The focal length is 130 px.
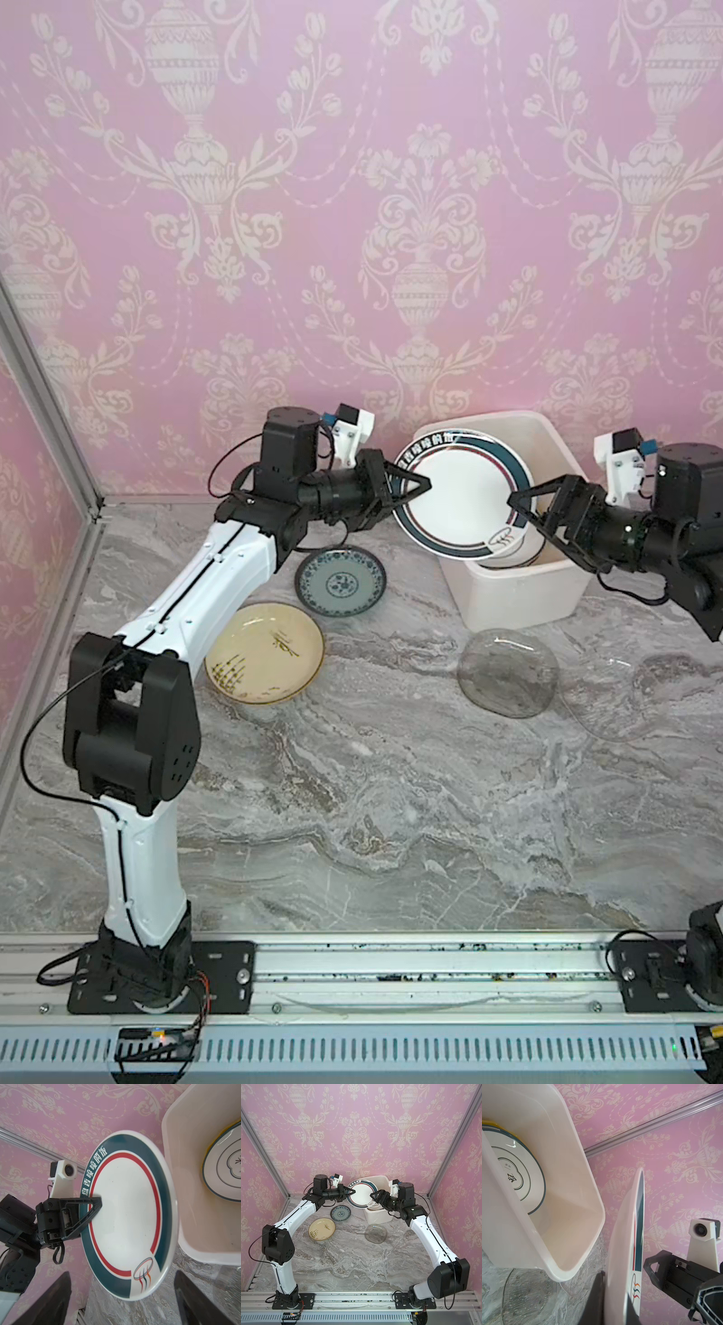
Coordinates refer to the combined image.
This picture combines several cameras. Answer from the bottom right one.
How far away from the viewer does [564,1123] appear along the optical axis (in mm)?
333

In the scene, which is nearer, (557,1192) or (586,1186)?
(586,1186)

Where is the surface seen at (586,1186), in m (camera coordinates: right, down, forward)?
(-0.046, -0.048, 0.391)

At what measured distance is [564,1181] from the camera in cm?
40.2

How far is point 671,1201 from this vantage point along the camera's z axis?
64.0 cm

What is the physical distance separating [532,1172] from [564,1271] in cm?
26.2

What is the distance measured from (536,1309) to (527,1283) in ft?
0.212

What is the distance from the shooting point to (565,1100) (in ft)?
1.159

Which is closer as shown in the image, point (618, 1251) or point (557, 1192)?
point (618, 1251)

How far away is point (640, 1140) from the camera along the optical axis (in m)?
0.645

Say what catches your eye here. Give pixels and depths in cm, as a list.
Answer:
- yellow plate [486, 1122]: 28.3 cm

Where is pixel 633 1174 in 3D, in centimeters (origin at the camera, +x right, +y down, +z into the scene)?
(16.0, -14.6, 68.5)

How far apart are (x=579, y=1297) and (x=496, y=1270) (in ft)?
0.963

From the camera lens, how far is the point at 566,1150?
363mm

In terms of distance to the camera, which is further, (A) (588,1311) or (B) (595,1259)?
(B) (595,1259)

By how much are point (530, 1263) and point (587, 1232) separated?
137 mm

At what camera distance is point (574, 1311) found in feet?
1.482

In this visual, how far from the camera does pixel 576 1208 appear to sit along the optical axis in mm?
424
